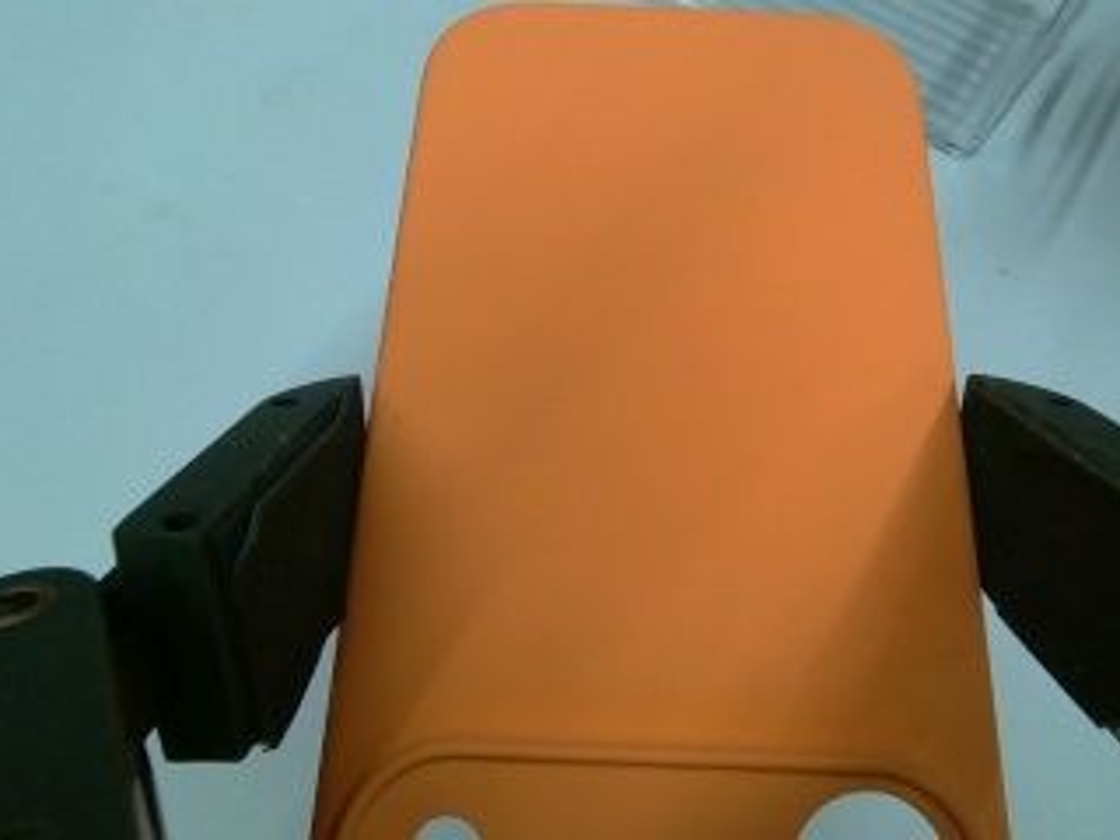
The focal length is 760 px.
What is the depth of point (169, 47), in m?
0.270
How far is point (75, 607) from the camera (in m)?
0.062
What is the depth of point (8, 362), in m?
0.216
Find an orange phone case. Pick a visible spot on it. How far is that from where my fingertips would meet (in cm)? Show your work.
Where the fingertips would meet: at (680, 434), depth: about 11.2 cm
Orange phone case: at (659, 635), depth: about 8.0 cm
Forward = object depth - fingertip depth = 8.0 - 11.2 = -3.2 cm
Right of the fingertips: about -0.5 cm
Down from the fingertips: about 2.1 cm
Straight-line distance = sqrt(forward^2 + right^2 + down^2) = sqrt((-3.2)^2 + (-0.5)^2 + 2.1^2) = 3.9 cm
